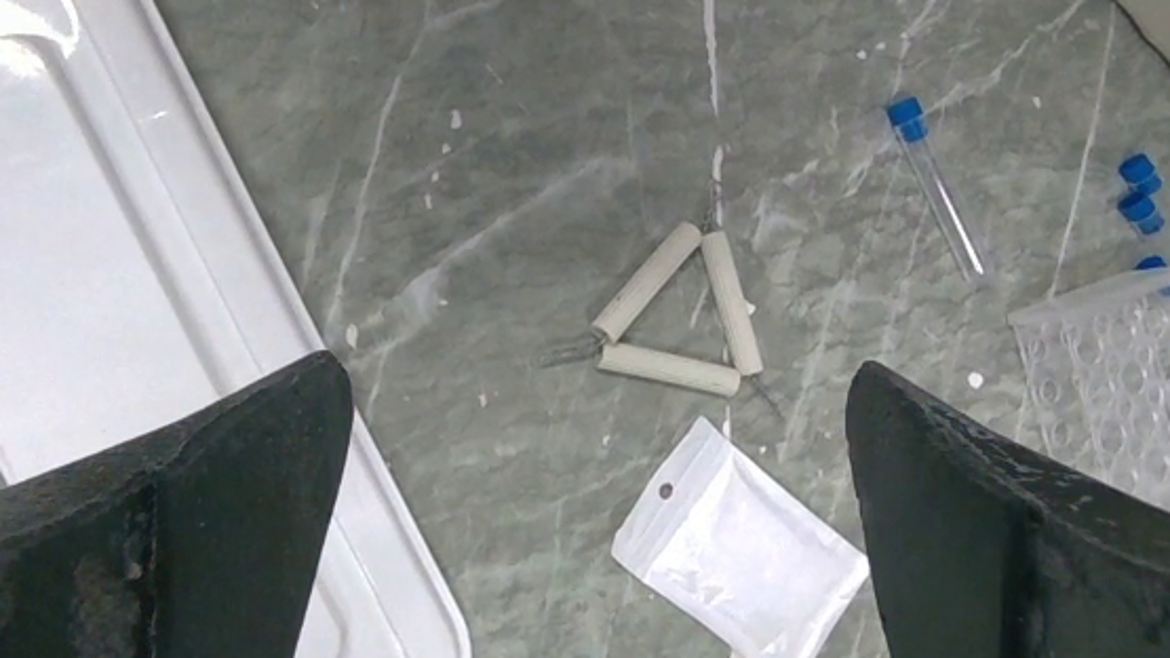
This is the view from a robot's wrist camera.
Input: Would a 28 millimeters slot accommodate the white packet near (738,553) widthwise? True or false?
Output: false
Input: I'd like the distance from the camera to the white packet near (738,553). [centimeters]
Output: 33.8 centimeters.
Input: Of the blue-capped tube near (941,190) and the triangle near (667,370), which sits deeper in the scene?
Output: The blue-capped tube sits farther back.
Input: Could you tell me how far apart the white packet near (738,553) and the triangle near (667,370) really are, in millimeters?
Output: Roughly 75 millimeters in a straight line.
